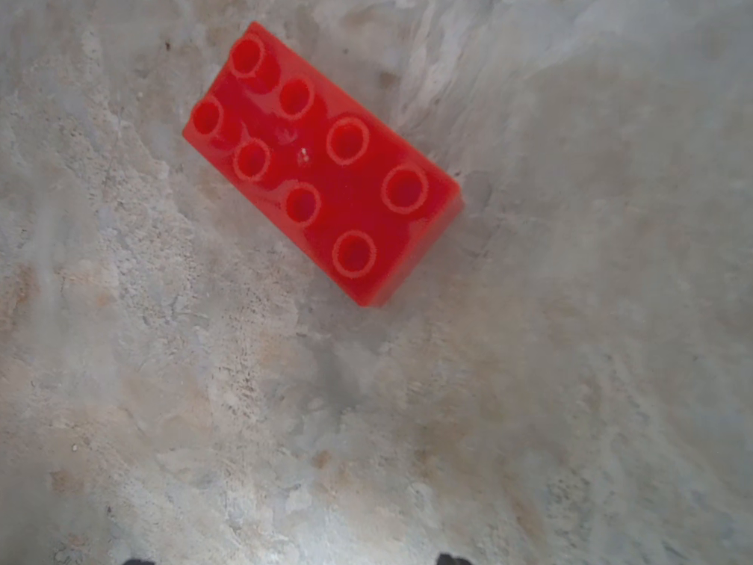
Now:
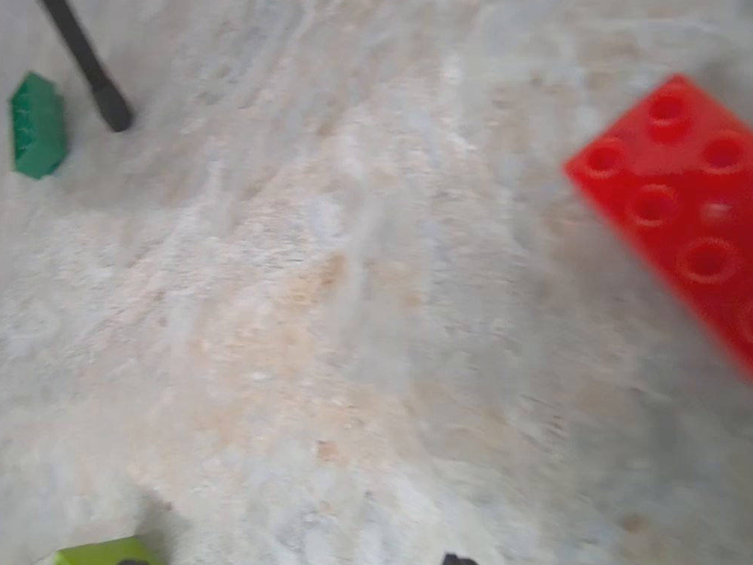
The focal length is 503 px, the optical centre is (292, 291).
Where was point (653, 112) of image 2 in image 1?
[238, 66]
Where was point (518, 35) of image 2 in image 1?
out of view
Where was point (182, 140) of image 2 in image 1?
out of view
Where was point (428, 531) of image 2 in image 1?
[167, 529]
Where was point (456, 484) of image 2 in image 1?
[179, 474]
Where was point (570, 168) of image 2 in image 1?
[188, 133]
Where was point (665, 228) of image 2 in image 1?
[264, 180]
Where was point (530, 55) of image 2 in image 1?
[158, 16]
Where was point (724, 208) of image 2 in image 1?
[303, 152]
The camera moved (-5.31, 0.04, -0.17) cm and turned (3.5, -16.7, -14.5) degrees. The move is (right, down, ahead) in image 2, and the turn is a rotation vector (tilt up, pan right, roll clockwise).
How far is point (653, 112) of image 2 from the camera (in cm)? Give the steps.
In image 1: (238, 66)
Lens distortion: small, but non-square pixels can throw off triangulation
Depth ≈ 12.2 cm
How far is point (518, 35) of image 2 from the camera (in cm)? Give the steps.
In image 1: out of view, so can't triangulate
Depth ≈ 16.7 cm
